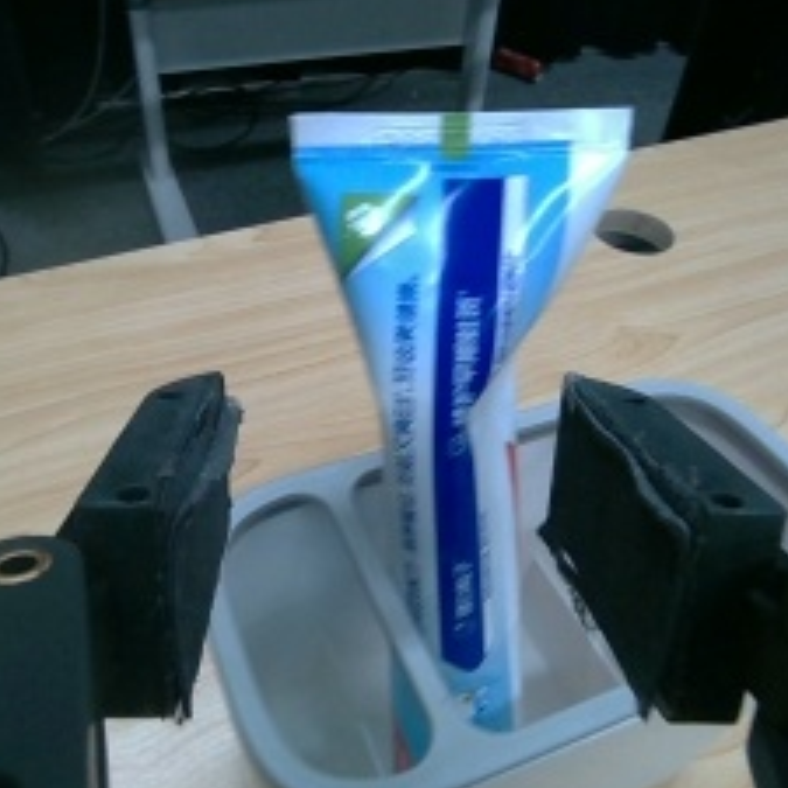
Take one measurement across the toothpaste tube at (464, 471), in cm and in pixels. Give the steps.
Real size ~ 11.0 cm
Edges: (460, 115), (468, 714)
Apparent size = sqrt((468 - 460)**2 + (714 - 115)**2) = 599 px
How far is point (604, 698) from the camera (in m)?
0.146
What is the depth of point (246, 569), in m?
0.176
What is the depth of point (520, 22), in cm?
210.3
